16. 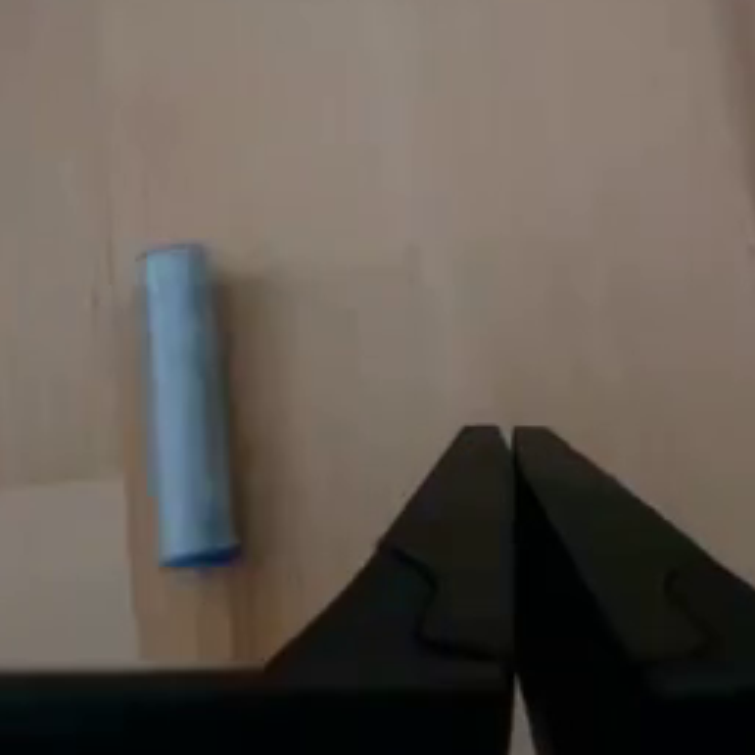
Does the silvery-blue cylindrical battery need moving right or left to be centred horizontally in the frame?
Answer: right
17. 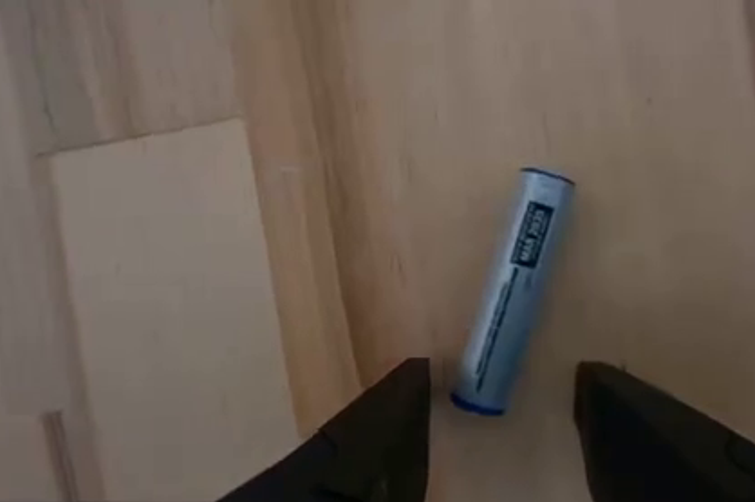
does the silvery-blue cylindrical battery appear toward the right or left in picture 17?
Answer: right
